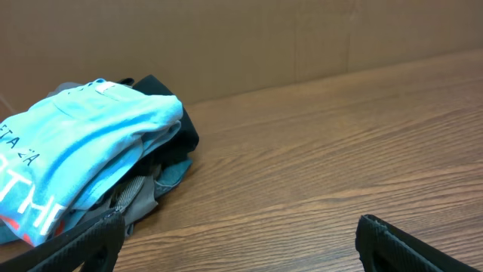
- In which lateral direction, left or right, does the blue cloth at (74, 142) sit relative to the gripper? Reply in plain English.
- Left, no doubt.
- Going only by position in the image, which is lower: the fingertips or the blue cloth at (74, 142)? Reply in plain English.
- The fingertips are lower in the image.
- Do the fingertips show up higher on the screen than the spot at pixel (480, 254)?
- Yes.
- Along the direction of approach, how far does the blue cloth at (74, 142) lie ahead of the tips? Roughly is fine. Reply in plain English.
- It's 0.15 m.
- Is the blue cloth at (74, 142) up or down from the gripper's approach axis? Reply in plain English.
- The gripper should go down.
